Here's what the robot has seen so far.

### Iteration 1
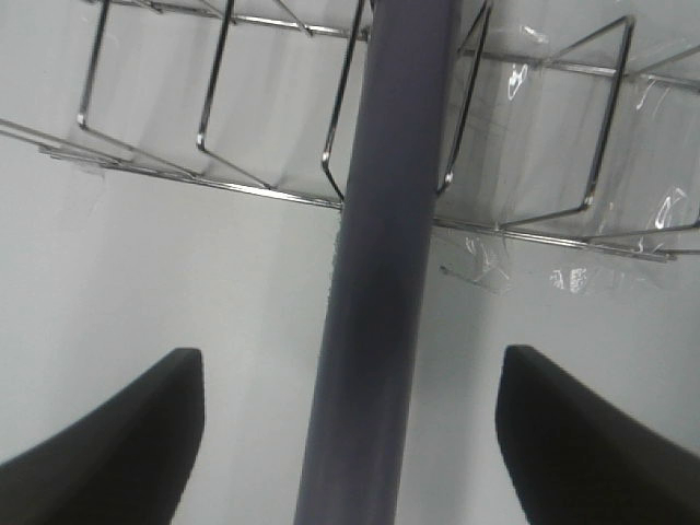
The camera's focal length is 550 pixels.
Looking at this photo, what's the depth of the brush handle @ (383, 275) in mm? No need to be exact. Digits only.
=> 177

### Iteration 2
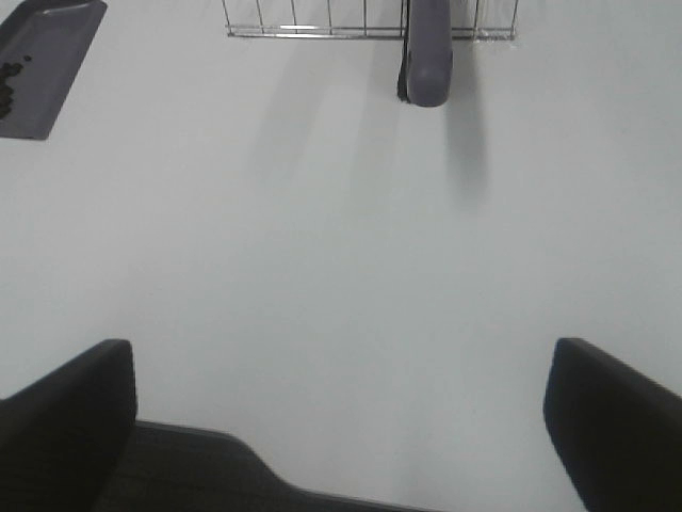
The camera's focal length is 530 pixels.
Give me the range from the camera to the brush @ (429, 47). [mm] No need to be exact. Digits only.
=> 314
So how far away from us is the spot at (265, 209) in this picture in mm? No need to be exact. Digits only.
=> 424
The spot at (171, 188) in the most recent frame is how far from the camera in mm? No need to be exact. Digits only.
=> 444

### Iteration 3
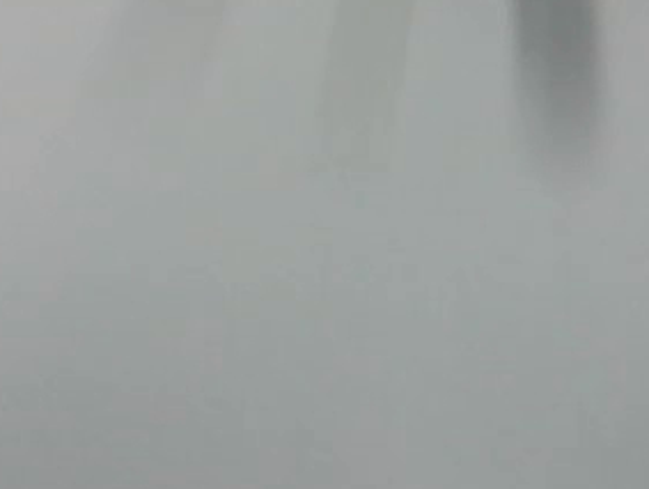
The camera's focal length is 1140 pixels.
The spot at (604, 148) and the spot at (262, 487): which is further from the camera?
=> spot at (604, 148)
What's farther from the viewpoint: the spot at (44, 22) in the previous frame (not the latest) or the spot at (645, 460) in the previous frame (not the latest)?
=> spot at (44, 22) in the previous frame (not the latest)
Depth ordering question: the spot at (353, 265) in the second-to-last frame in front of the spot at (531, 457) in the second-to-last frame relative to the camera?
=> no
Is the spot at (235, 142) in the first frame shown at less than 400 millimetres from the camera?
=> yes
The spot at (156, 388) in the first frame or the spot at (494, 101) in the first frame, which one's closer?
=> spot at (156, 388) in the first frame
